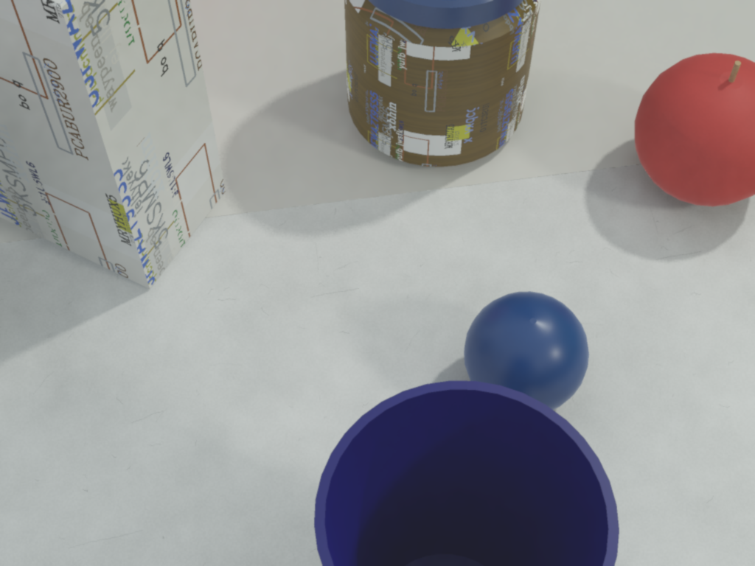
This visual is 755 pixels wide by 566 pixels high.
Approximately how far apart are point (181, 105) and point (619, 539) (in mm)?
240

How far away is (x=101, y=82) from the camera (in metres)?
0.38

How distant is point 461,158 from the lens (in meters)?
0.51

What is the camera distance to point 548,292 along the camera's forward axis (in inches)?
18.97

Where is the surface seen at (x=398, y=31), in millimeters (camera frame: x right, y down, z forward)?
(9, -102, 451)

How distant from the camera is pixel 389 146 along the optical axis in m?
0.51

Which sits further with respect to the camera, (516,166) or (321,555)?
(516,166)

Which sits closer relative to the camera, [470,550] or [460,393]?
[460,393]

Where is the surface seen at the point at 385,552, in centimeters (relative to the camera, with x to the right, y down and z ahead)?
(0.3, 9.5, 39.1)

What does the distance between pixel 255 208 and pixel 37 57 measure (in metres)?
0.15

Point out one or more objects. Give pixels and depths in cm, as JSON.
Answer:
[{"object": "ball", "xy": [528, 347], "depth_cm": 41.3}]

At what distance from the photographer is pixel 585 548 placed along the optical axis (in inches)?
12.88

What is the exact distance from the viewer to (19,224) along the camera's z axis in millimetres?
498

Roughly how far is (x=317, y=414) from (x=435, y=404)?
0.12 meters

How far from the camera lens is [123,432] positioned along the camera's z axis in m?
0.45

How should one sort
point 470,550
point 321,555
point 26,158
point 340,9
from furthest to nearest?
point 340,9, point 26,158, point 470,550, point 321,555

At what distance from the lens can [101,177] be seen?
0.42 meters
